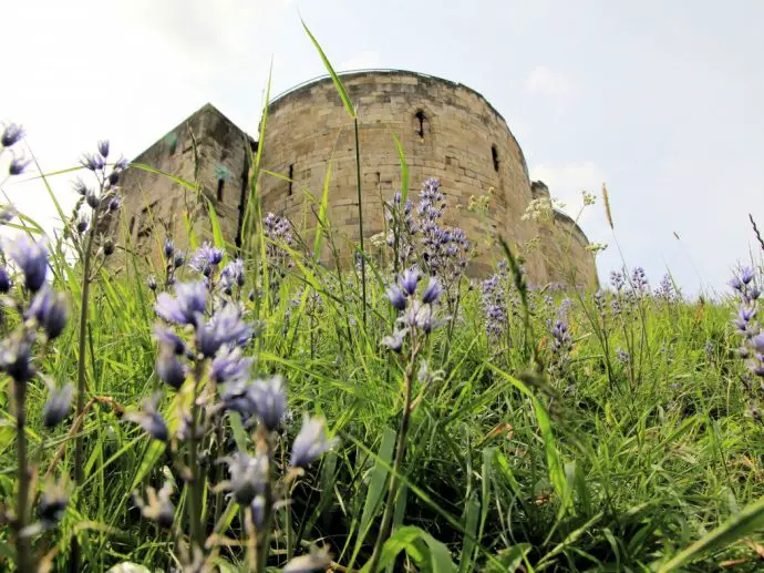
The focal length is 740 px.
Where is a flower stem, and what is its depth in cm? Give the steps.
Position in the image: (395, 462)
Opposite edges: (373, 571), (415, 343)
Apparent span = √((415 - 373)² + (571 - 343)²) = 232 px
True span ≈ 20.7 cm
Distance from the camera = focal length · true span / apparent span = 740 · 20.7 / 232 = 66.0 cm
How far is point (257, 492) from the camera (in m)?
0.478
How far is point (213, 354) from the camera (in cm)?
53.1
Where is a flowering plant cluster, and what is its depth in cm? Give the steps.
Position in the image: (207, 408)
Opposite edges: (196, 253), (251, 568)
Apparent span = √((251 - 196)² + (568 - 253)²) = 320 px
True span ≈ 23.0 cm
Distance from the camera = focal length · true span / apparent span = 740 · 23.0 / 320 = 53.2 cm
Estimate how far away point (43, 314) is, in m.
0.530
